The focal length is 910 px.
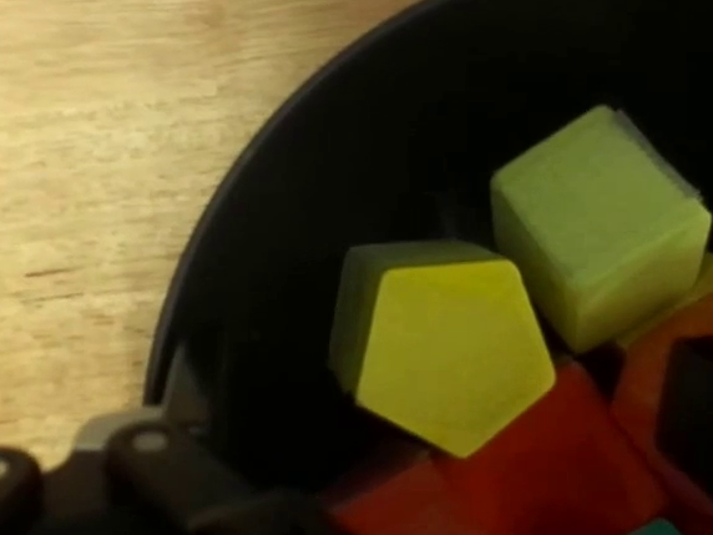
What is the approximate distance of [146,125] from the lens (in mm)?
217

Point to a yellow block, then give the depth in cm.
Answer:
[450, 349], 17.3 cm

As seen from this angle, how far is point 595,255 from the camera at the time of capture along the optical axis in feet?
0.57

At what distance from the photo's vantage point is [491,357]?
0.17 m

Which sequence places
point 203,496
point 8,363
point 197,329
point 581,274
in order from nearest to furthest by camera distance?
point 203,496 → point 197,329 → point 581,274 → point 8,363

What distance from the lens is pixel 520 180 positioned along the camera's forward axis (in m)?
0.18

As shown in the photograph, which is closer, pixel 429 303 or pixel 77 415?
pixel 429 303

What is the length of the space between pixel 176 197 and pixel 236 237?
0.202 feet

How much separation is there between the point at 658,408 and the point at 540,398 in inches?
0.83

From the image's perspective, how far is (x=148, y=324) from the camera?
0.22 metres

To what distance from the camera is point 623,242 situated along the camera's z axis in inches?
6.77

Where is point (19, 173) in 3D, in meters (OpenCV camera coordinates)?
(-0.081, -0.023, 0.216)

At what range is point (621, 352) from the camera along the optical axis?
0.618 ft

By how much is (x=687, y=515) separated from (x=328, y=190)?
90 mm

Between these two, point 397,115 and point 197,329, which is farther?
point 397,115

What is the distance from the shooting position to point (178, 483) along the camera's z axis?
0.346 feet

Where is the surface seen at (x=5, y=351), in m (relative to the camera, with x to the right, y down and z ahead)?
(-0.085, 0.020, 0.215)

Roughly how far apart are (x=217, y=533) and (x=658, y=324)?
0.12 m
